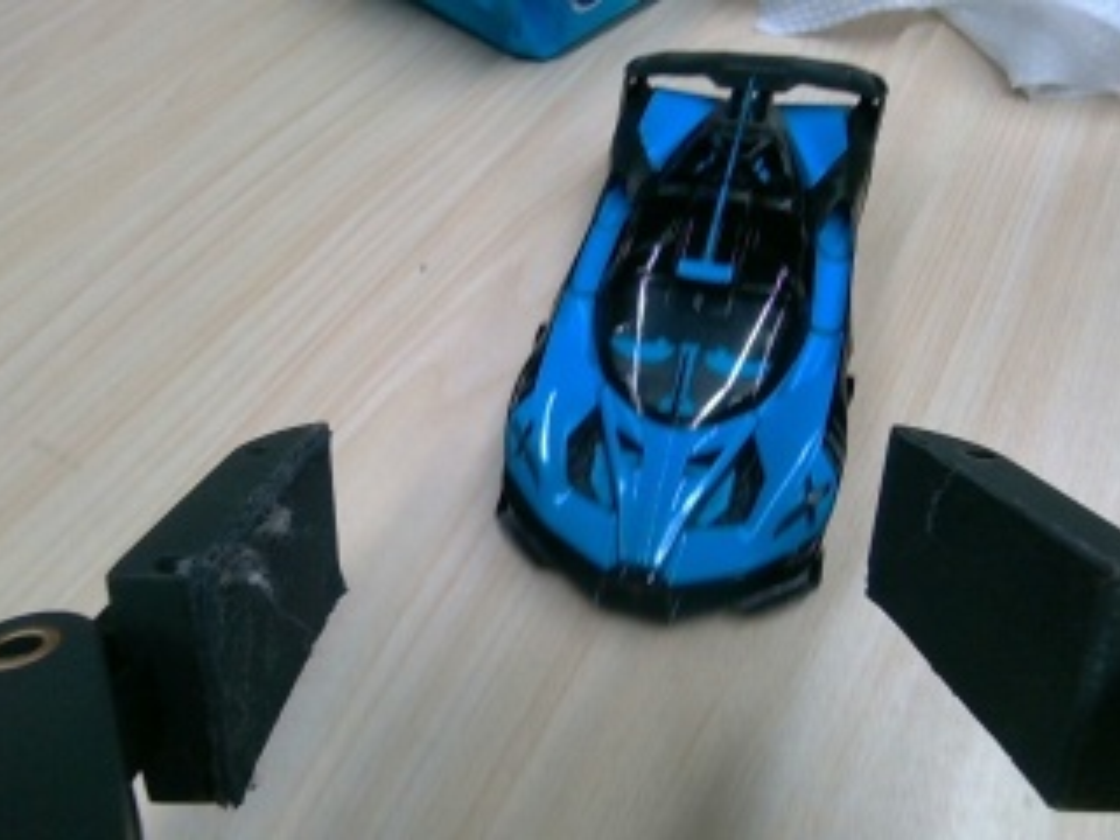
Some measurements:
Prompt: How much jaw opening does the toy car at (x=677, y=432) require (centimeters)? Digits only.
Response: 6.2

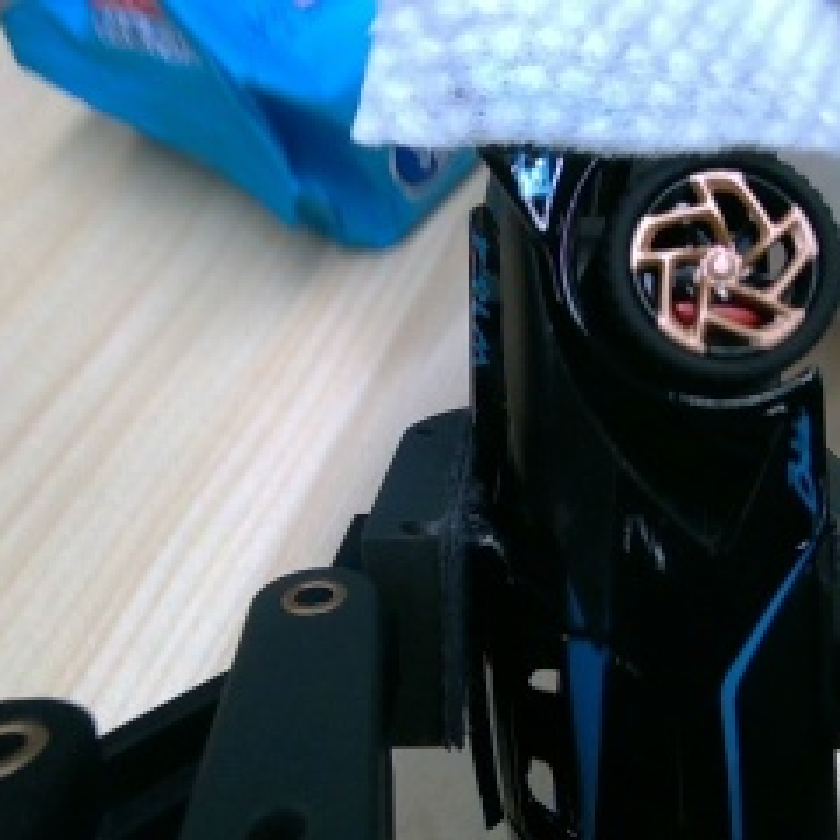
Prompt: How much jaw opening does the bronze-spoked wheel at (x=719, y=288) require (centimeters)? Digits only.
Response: 2.3

